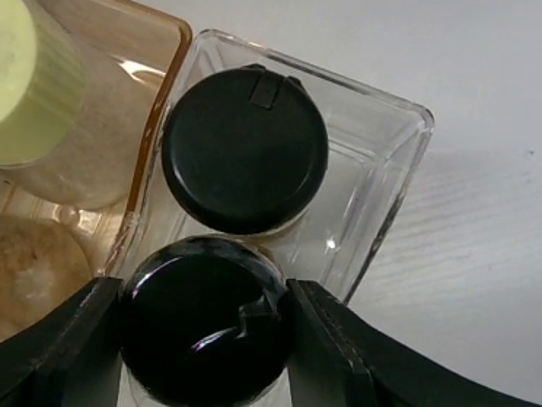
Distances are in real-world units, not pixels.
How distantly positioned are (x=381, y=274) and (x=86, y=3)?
15.3 cm

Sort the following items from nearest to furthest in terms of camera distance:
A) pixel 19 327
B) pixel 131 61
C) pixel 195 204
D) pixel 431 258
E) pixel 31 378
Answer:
1. pixel 31 378
2. pixel 195 204
3. pixel 19 327
4. pixel 131 61
5. pixel 431 258

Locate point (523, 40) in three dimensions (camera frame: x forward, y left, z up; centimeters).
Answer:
(24.6, -10.2, 6.6)

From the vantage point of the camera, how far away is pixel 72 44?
0.159m

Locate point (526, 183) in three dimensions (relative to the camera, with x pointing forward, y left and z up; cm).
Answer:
(24.1, -10.1, 0.8)

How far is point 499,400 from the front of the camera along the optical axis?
72 millimetres

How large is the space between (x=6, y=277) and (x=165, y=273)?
3.32 inches

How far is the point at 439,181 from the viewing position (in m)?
0.242

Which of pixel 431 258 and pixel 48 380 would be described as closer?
pixel 48 380

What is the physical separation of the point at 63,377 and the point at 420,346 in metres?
0.179

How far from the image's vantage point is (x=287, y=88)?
138mm

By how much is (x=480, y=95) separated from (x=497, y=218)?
50mm

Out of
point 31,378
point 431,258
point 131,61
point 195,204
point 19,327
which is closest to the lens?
point 31,378

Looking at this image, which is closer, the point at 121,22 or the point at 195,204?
the point at 195,204

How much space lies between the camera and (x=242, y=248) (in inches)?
5.35

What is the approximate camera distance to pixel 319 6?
250 millimetres

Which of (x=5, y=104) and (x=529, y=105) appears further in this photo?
(x=529, y=105)

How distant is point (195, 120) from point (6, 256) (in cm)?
9.8

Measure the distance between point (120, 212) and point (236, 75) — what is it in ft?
0.410

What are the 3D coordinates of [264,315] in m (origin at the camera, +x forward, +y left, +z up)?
(0.129, 0.002, -0.025)

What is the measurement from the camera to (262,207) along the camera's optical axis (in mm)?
135

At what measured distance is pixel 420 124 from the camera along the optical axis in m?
0.224

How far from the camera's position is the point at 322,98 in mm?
235
